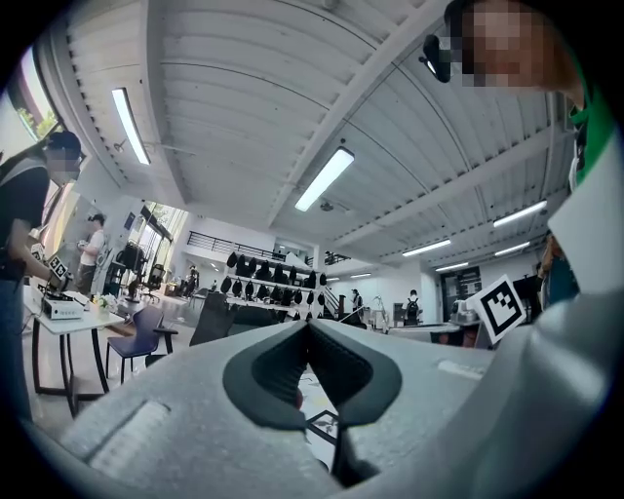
the point at <357, 154> depth estimate ... 161 cm.
nearer the camera, the point at <421, 287> or the point at <411, 197> ... The point at <411, 197>.
Euclidean the point at <388, 239>–the point at <240, 289> ... 368 cm.
direct distance the point at <411, 197>–the point at <357, 154> ... 131 cm.
